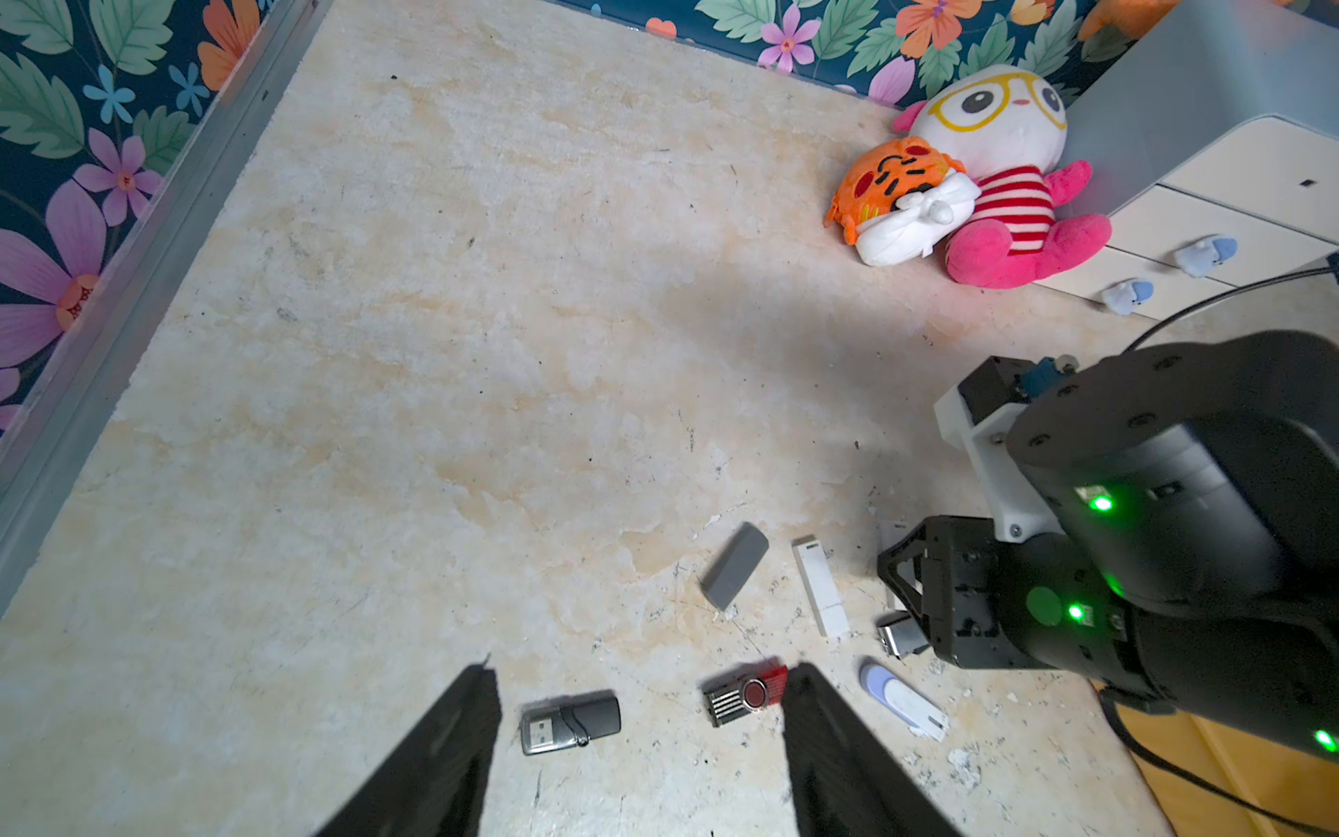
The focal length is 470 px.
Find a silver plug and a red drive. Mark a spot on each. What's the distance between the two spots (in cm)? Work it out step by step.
Silver plug: at (570, 722), depth ≈ 25.7 cm
Red drive: at (746, 695), depth ≈ 27.6 cm
Offset across the image ≈ 10.0 cm
Depth offset = 27.6 − 25.7 = 1.9 cm
Distance = √(offset across the image² + depth offset²) = √(10.0² + 1.9²) = 10.2 cm
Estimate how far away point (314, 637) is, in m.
0.253
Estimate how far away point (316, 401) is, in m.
0.293
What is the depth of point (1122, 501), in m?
0.141
